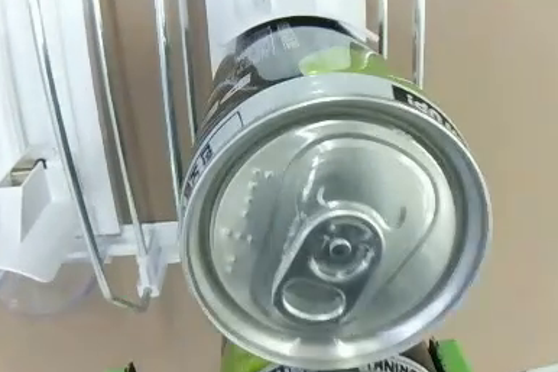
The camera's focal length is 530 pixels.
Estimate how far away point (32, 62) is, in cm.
21.3
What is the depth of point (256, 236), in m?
0.089
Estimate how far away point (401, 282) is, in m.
0.093
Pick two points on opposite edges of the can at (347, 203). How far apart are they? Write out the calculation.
Actual size: about 5.5 cm
Endpoints: (194, 158), (486, 245)
Size in pixels = sqrt((486 - 194)^2 + (245 - 158)^2) = 305 px
